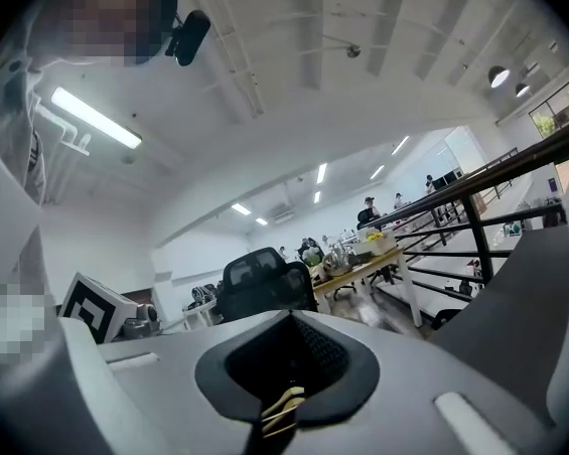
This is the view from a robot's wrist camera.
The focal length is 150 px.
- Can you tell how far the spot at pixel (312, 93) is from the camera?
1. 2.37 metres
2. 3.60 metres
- 1
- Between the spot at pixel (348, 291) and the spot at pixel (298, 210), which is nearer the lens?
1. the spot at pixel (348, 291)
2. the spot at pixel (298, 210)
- 1
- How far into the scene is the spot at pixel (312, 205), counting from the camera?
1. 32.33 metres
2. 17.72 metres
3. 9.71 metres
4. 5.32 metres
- 4
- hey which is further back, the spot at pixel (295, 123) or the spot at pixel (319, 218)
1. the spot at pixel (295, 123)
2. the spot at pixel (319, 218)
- 2
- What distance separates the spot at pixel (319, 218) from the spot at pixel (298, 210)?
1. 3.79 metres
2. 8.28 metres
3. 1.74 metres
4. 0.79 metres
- 4
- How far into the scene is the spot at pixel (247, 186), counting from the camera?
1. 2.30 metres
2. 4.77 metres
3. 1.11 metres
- 1
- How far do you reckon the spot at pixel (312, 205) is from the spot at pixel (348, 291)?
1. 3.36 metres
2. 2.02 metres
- 1
